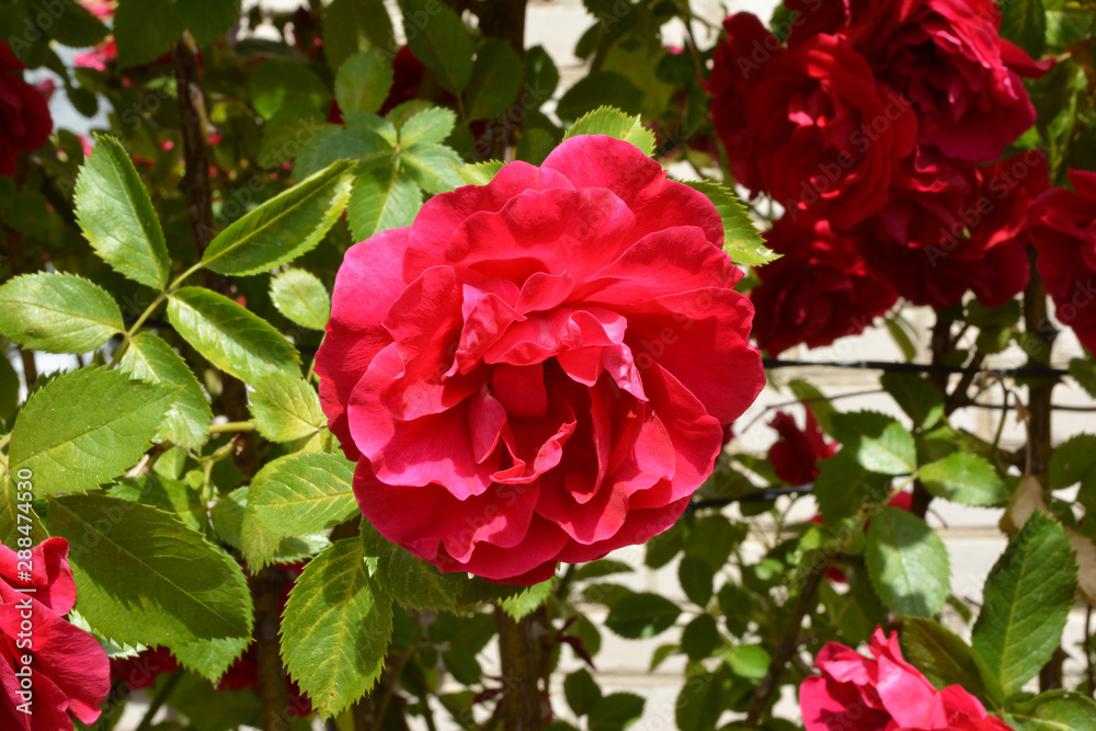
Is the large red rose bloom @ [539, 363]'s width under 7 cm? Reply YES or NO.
NO
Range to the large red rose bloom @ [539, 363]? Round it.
approximately 25 cm
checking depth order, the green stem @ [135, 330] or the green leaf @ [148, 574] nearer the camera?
the green leaf
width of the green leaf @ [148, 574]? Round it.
approximately 3 cm
